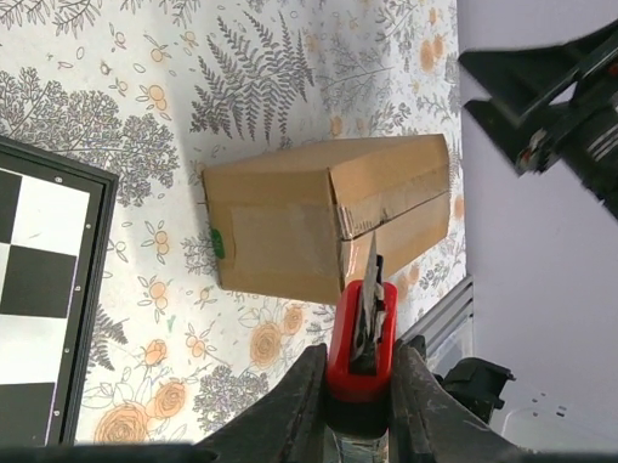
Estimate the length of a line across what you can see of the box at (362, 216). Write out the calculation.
Real span ≈ 20.8 cm
Endpoints: (212, 242), (448, 202)
Span in the image = √((448 - 212)² + (242 - 202)²) = 239 px
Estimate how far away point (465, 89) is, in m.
0.798
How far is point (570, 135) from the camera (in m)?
0.404
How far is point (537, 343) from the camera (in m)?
0.900
